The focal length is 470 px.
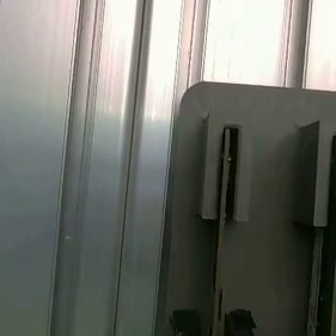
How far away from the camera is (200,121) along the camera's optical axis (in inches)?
6.90

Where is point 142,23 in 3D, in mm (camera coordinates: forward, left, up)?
(183, 9, 56)

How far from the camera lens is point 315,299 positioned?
0.534 ft

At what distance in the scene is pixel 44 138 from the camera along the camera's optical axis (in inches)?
7.07

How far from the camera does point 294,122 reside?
0.572 ft

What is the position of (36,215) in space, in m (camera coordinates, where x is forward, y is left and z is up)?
(0.178, 0.049, -0.018)

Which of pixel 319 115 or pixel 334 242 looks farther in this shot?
pixel 319 115

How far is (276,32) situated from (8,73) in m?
0.104

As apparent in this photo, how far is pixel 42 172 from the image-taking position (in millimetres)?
179

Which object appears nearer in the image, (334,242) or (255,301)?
(334,242)

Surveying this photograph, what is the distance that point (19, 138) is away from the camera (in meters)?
0.180

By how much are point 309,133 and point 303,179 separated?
1.7cm

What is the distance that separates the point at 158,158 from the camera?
0.179 meters

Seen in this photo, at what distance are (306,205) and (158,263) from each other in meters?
0.059

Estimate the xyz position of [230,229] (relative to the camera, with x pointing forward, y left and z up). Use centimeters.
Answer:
(17.2, -2.3, -2.3)

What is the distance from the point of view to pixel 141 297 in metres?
0.177

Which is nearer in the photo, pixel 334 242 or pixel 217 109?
pixel 334 242

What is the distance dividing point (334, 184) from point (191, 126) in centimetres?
5.6

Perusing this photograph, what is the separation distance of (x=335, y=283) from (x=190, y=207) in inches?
2.24

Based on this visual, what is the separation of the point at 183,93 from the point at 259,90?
0.028 meters

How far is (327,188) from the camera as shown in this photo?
0.151 metres
